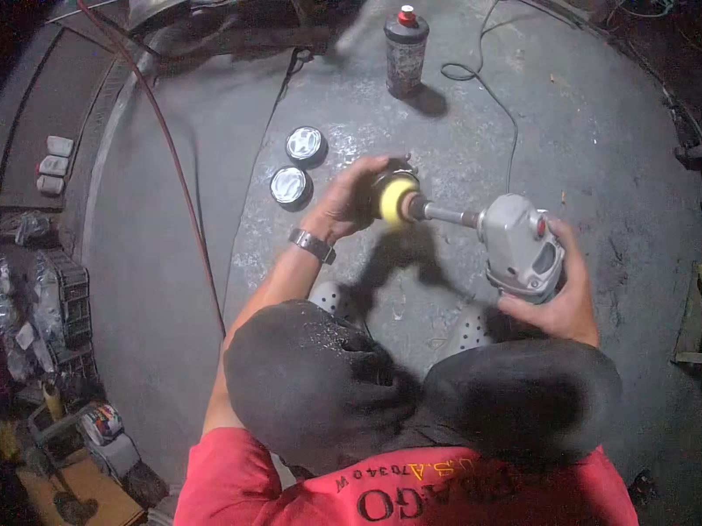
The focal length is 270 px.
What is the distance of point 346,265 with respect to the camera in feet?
2.010

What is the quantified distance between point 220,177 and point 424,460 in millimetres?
741

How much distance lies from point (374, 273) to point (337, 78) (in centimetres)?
51.5

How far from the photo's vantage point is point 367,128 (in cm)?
58.8

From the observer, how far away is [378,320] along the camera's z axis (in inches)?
23.96

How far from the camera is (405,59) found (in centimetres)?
41.1

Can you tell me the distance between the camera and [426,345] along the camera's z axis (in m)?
0.593

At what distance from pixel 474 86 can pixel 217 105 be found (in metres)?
0.716

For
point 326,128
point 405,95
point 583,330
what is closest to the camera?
point 583,330

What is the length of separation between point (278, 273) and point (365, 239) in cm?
29.9

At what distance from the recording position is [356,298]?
0.602m

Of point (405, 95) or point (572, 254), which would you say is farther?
point (405, 95)

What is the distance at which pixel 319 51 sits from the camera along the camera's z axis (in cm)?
59.0

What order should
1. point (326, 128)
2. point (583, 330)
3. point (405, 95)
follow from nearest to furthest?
point (583, 330), point (405, 95), point (326, 128)

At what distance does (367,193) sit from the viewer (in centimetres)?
36.4

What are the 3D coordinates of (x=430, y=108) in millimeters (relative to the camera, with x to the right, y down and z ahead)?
(183, -376, 556)

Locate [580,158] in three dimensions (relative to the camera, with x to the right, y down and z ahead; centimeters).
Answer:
(61.5, -29.8, 49.4)

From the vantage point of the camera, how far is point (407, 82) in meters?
0.494

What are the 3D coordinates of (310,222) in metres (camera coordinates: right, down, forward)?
(-0.055, -0.054, 0.362)

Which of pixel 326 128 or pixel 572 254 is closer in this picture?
pixel 572 254

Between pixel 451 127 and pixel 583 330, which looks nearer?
pixel 583 330

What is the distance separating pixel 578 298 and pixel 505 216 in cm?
12.5

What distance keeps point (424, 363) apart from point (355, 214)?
416 millimetres
